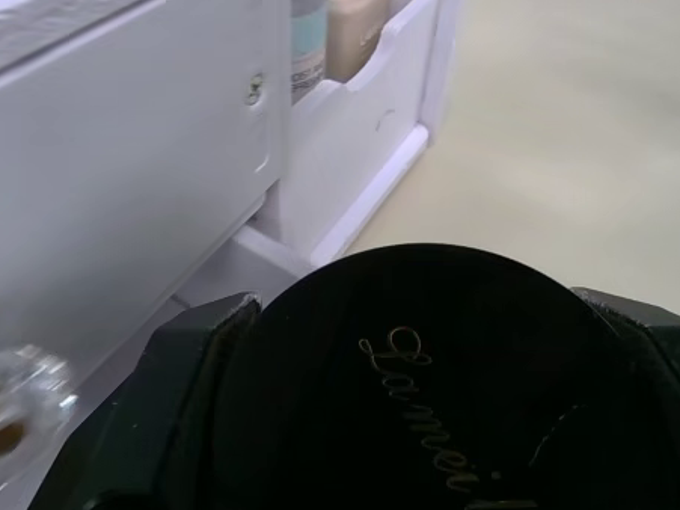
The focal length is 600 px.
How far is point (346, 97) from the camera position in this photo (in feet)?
0.570

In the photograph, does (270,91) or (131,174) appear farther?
(270,91)

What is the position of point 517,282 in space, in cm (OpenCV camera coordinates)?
(2.3, 0.4, 7.5)

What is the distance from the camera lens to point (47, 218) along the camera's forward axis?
0.257 ft

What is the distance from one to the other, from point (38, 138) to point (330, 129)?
0.106 meters

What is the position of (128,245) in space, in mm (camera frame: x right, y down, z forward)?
(-34, -2, 95)

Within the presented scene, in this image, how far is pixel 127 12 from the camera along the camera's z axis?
8.2 cm

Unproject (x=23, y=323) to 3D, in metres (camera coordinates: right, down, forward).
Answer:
(-0.043, 0.009, 0.081)

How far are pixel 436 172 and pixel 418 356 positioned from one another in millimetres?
194

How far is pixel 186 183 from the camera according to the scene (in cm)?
10.3

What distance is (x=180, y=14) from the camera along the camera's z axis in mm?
87

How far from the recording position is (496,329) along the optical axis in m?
0.073

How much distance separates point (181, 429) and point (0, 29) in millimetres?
52

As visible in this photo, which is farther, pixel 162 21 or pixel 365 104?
pixel 365 104

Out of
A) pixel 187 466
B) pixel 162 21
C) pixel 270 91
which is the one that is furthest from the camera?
pixel 270 91

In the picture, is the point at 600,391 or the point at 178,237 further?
the point at 178,237

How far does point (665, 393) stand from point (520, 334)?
0.058 ft

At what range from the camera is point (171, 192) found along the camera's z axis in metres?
0.100

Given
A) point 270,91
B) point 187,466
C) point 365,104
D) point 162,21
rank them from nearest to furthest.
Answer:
point 187,466
point 162,21
point 270,91
point 365,104

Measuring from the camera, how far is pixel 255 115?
0.115 meters

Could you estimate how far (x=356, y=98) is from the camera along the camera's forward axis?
0.180 metres

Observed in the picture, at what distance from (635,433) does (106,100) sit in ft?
0.258
